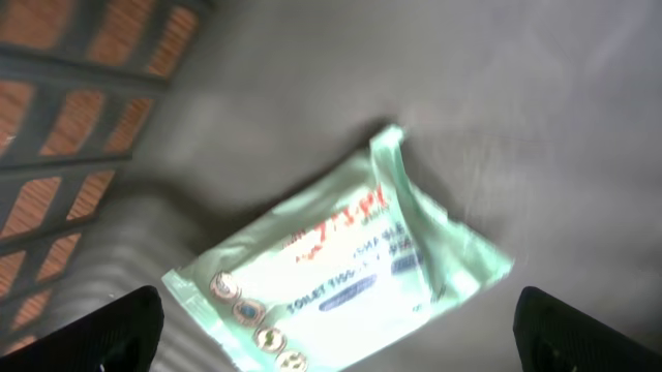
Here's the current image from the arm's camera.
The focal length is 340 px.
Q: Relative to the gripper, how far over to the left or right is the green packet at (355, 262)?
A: Right: 1.0 centimeters
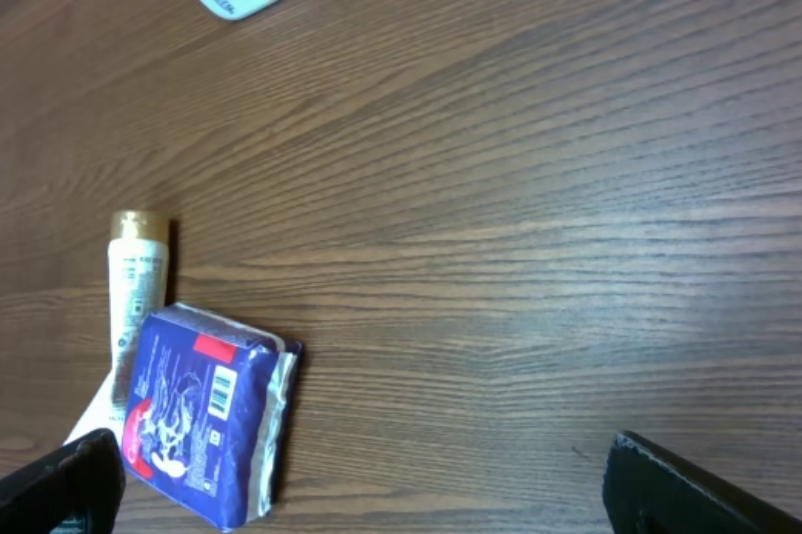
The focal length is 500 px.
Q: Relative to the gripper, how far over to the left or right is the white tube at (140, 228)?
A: Left: 18.4 centimeters
